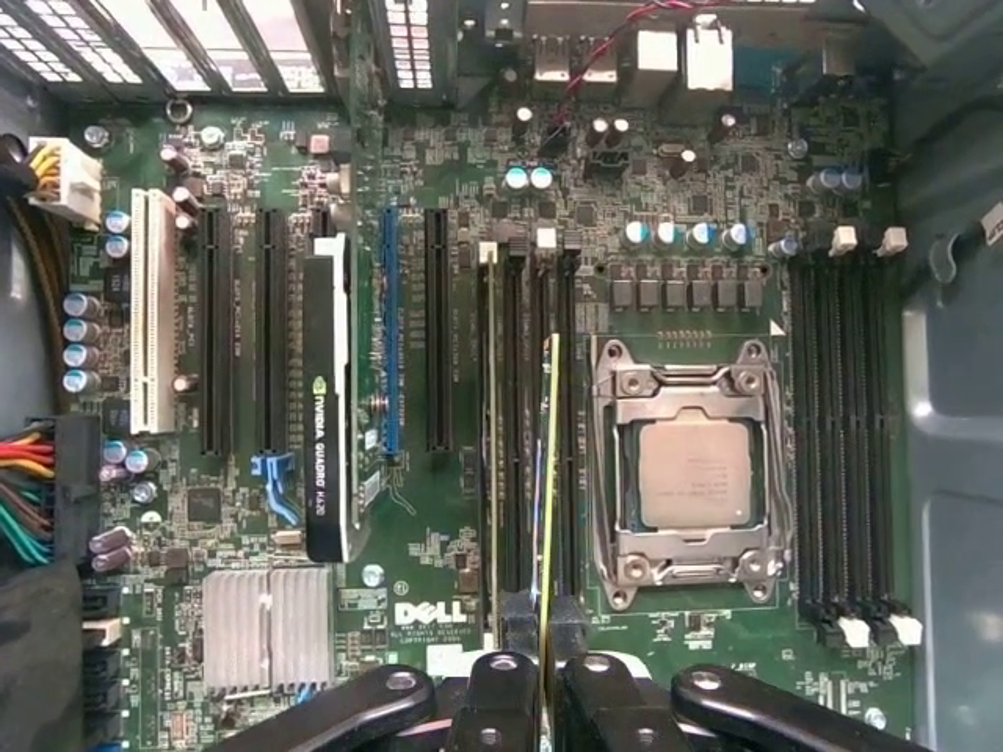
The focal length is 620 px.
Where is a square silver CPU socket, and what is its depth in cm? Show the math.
Location: (695, 469)
Edge pixels: (638, 471), (751, 471)
Apparent span = 751 − 638 = 113 px
Physical span ≈ 4.4 cm
Depth = focal length × physical span ÷ apparent span = 620 × 4.4 ÷ 113 = 24.1 cm
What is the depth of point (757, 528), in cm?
23.7
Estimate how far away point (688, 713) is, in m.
0.102
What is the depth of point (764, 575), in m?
0.239
